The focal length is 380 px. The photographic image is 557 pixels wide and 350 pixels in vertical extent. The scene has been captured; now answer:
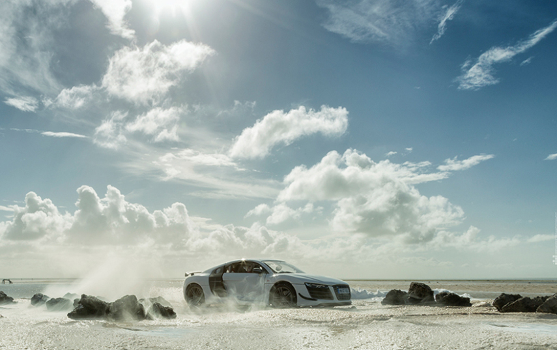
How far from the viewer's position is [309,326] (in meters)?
5.78

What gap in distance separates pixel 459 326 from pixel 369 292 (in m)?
11.4

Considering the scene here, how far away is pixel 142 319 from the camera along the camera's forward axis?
6957 mm

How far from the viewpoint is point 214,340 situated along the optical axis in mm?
4695

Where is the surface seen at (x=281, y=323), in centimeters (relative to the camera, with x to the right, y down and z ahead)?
(5, 240, 619)

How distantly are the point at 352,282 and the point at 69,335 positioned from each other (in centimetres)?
4094

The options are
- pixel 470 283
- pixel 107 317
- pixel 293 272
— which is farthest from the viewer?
pixel 470 283

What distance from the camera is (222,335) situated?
5.06m

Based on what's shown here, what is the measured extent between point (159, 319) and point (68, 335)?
2.45m

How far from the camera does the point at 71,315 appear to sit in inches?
278

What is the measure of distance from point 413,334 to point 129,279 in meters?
13.8

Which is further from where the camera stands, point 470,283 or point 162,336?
point 470,283

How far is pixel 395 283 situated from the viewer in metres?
36.5

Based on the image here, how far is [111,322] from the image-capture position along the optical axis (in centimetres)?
643

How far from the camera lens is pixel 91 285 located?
15852mm

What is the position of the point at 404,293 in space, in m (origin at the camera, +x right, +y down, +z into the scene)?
(3.58, 3.38, 10.91)

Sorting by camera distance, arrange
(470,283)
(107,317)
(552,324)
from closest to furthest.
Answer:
(552,324)
(107,317)
(470,283)

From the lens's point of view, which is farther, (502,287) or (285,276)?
(502,287)

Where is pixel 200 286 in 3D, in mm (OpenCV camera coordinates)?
(-2217, 3159, 10852)

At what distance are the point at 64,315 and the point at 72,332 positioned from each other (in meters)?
3.89

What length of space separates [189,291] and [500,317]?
790cm

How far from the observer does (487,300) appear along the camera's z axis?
456 inches

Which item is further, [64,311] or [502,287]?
[502,287]
